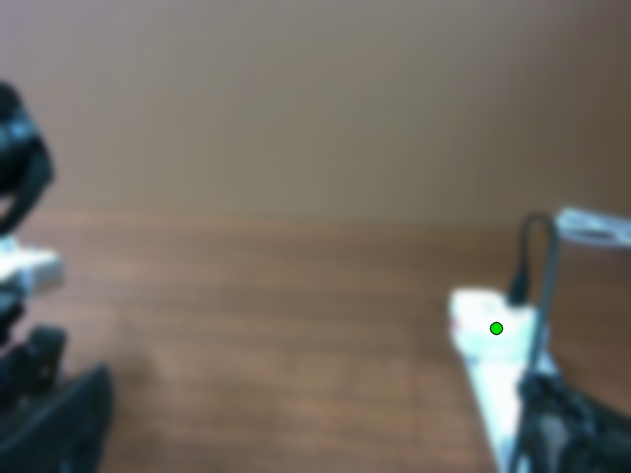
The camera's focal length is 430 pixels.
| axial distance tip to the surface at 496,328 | 205 mm. |
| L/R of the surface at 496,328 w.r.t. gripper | Right. |
